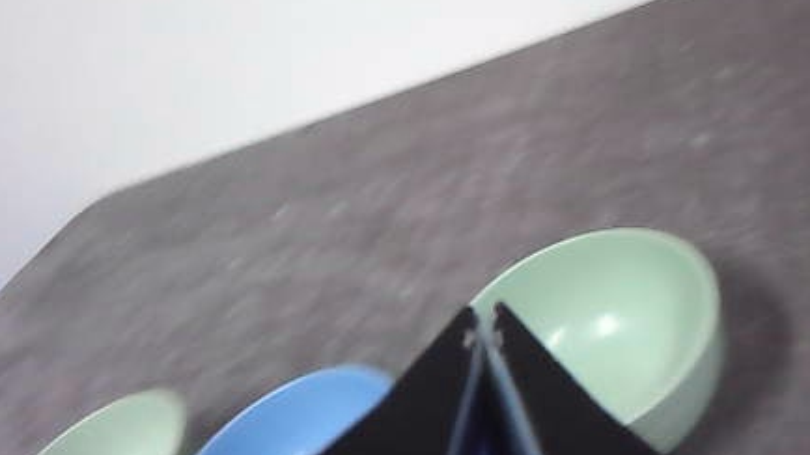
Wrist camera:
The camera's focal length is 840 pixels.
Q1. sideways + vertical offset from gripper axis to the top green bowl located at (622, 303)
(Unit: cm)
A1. right by 7.1 centimetres, down by 14.8 centimetres

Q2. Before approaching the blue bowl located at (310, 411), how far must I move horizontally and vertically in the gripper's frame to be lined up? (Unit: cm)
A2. left by 9.2 centimetres, down by 21.1 centimetres

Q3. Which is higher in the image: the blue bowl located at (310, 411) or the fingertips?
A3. the fingertips

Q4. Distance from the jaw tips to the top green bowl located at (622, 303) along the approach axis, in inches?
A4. ~10.1 inches

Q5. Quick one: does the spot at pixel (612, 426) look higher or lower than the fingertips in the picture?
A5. lower

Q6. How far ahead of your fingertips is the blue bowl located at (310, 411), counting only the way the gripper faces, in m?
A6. ~0.254 metres

